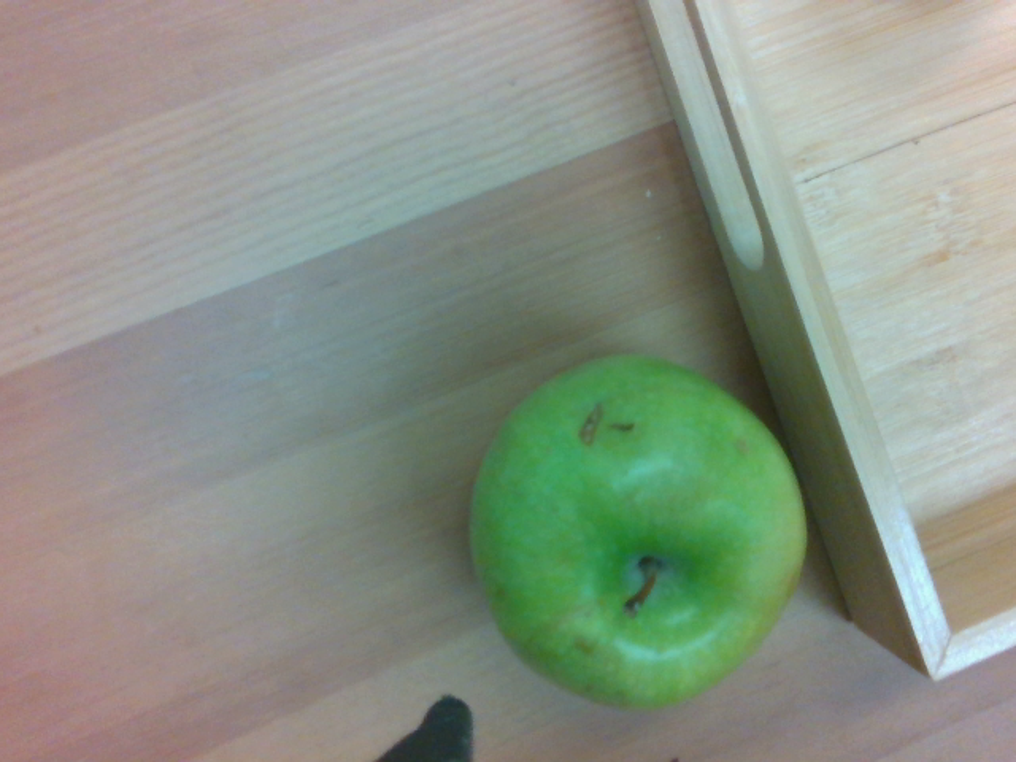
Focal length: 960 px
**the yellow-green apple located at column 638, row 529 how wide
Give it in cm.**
Something like 6 centimeters.

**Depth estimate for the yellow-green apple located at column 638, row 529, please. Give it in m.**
0.18 meters or so.

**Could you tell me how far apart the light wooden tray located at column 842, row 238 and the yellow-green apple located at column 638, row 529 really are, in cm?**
Roughly 11 centimeters in a straight line.

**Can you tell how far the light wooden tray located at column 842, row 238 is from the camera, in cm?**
Approximately 25 centimeters.

